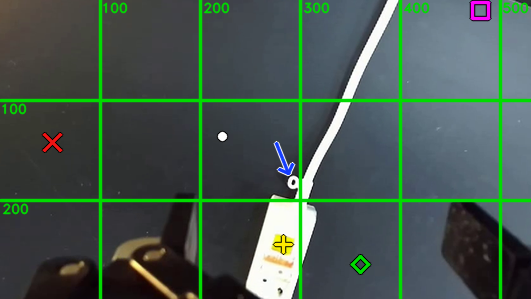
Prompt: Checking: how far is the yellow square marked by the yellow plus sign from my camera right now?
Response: About 48.8 centimetres from the camera.

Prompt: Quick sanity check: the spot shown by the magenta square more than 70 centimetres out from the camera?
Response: no

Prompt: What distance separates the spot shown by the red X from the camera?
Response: I'd estimate 51.9 centimetres.

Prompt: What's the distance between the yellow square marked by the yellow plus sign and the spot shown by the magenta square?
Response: That's roughly 29.7 centimetres.

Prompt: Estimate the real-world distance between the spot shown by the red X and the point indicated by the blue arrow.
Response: They're about 27.1 centimetres apart.

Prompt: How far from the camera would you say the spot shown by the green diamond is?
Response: Approximately 51.6 centimetres.

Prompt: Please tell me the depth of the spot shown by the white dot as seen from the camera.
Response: Estimated at 50.1 centimetres.

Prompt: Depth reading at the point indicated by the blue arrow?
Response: 50.3 centimetres.

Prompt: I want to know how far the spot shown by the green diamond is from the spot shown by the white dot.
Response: About 20.7 centimetres.

